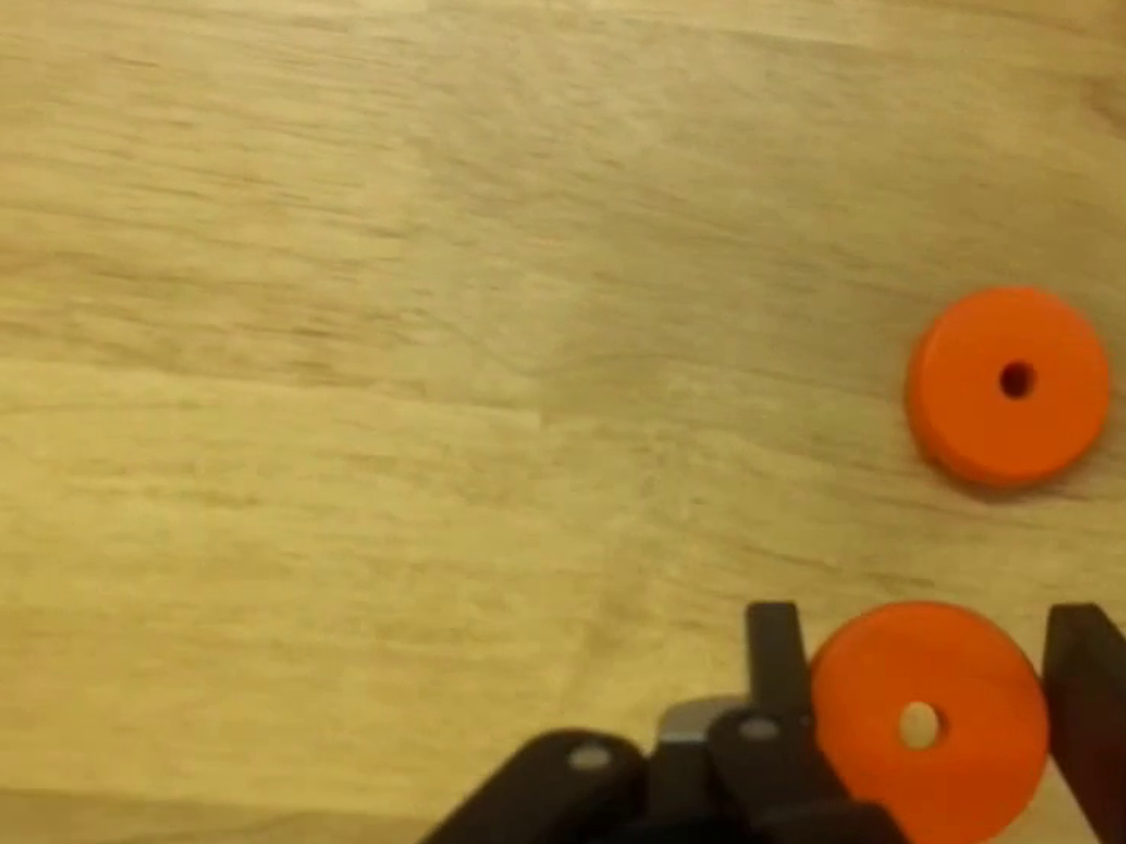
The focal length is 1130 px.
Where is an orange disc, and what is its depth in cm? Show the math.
Position in the image: (1011, 369)
Edges: (906, 387), (1109, 387)
Size in the image = 1109 - 906 = 203 px
True size ≈ 3.7 cm
Depth = focal length × true size / size in the image = 1130 × 3.7 / 203 = 20.6 cm
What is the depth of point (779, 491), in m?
0.21
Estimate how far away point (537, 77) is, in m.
0.21
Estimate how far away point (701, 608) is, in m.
0.21
